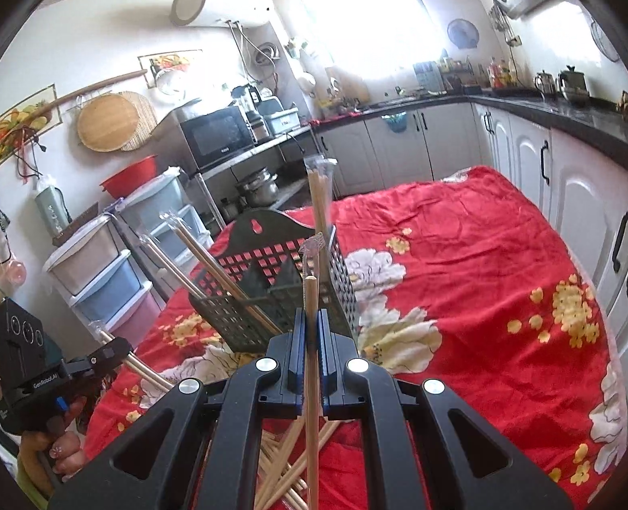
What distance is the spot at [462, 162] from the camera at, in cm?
approximately 147.6 cm

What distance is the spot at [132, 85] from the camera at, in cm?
approximately 88.7 cm

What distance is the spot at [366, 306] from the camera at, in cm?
approximately 30.5 cm

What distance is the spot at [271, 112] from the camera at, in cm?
approximately 166.6 cm

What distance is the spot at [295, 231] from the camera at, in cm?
approximately 27.0 cm

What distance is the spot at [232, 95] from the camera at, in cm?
approximately 125.6 cm

